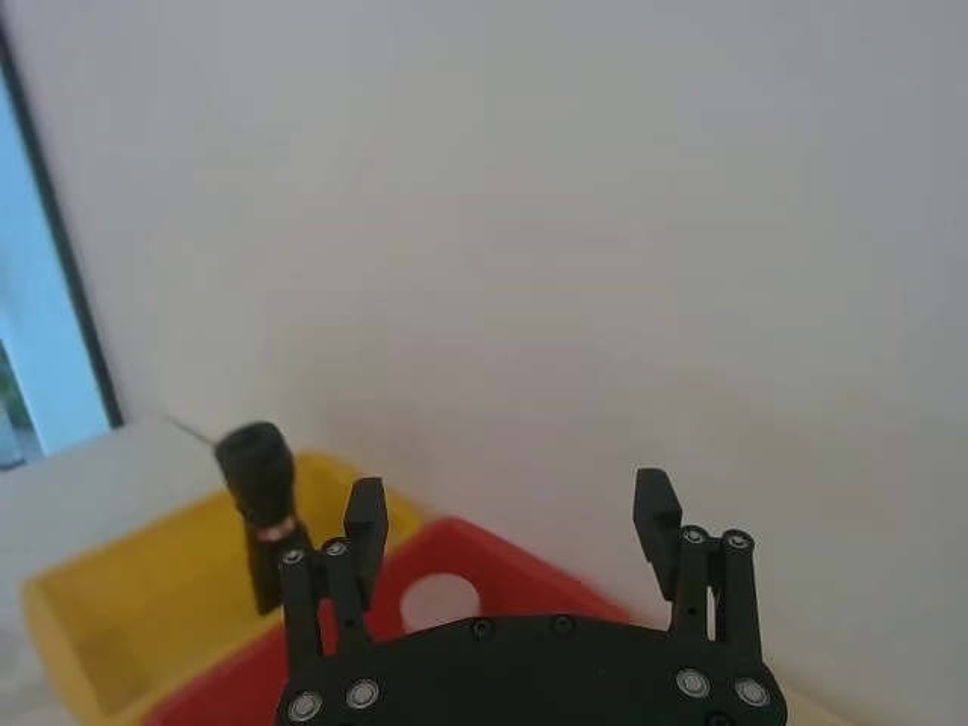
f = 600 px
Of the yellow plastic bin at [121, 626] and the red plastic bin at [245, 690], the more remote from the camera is the yellow plastic bin.
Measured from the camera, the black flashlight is 40.8 cm away.
